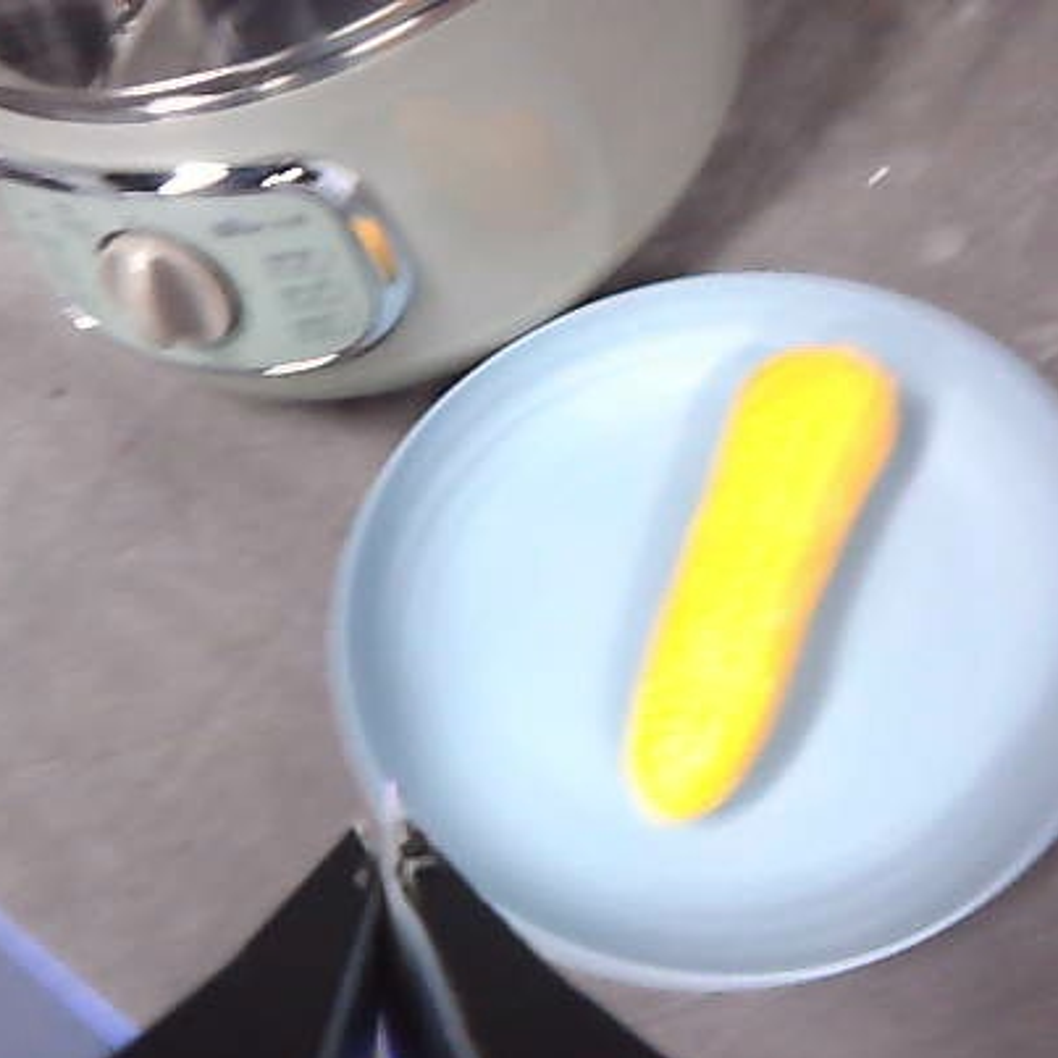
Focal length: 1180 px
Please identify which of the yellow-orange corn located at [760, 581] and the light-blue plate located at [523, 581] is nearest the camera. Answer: yellow-orange corn
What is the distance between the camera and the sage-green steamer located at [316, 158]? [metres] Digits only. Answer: 0.291
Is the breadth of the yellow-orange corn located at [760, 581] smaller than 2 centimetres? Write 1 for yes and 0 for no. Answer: 0
